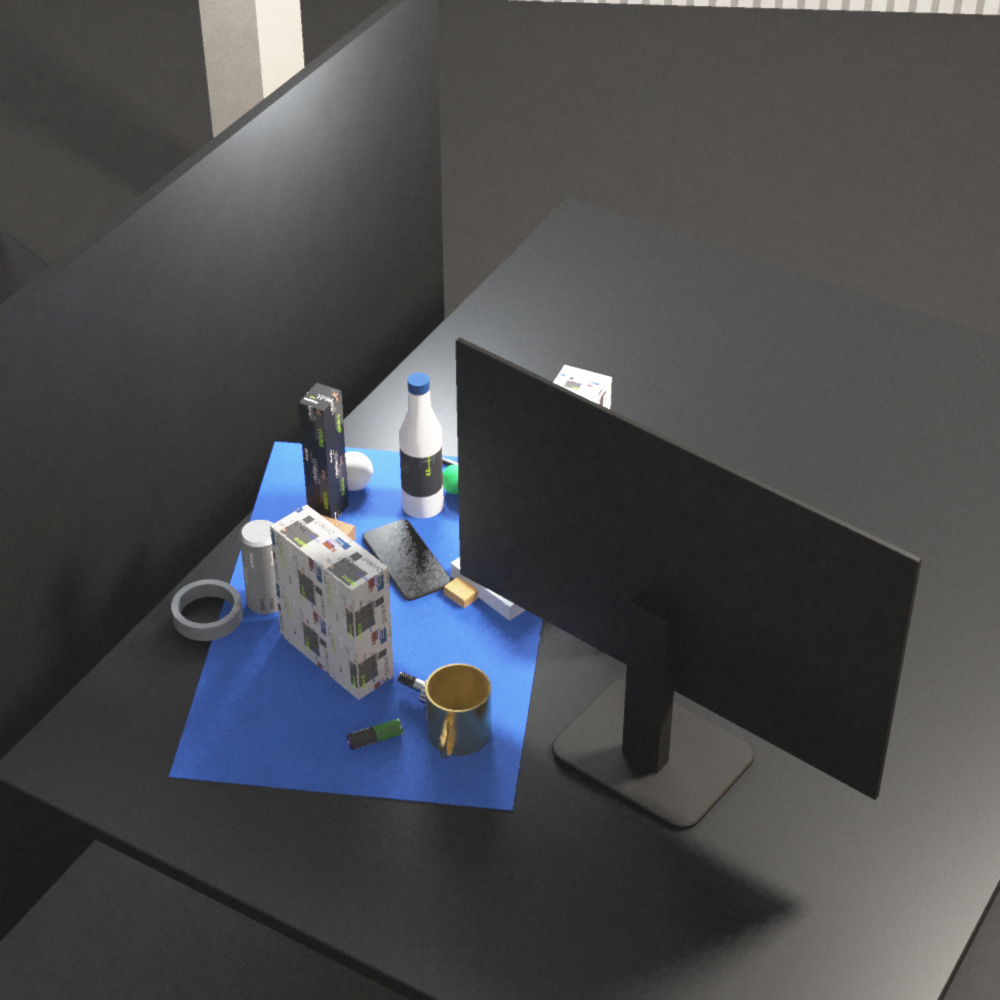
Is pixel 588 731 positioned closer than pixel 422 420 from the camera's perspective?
Yes

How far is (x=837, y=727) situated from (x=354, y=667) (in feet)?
2.13

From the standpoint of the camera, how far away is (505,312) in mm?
3399

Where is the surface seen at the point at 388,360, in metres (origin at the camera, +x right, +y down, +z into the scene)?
(-0.203, -0.254, 3.859)

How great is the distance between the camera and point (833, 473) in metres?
3.11

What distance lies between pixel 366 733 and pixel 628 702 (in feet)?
1.12

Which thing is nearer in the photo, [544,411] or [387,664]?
[544,411]

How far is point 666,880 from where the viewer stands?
2.55 meters

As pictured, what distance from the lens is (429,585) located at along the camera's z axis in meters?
2.92

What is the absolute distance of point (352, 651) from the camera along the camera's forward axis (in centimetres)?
271.5

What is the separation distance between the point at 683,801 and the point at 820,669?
0.32 metres

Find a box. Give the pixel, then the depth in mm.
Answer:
[324,451], 2928 mm

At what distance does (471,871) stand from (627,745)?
264 millimetres

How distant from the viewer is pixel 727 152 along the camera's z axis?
5081 millimetres

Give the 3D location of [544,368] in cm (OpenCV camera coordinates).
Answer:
(6.9, -20.5, 329.1)

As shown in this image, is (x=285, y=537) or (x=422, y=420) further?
(x=422, y=420)

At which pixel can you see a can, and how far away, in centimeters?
(258, 567), 282.4 centimeters

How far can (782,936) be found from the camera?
8.174 feet

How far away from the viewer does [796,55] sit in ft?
17.78
